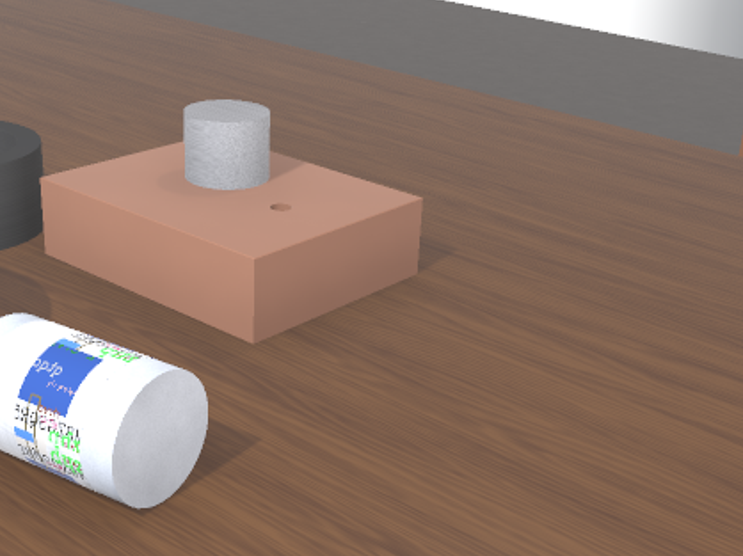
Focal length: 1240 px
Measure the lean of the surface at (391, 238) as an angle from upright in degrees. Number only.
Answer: 0
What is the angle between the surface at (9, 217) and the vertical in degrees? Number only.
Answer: 0
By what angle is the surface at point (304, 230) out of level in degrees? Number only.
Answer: 2
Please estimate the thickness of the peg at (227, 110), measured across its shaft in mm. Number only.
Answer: 45
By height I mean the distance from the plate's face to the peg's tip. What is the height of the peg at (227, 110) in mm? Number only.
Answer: 36
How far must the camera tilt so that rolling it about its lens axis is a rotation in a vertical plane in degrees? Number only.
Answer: 22
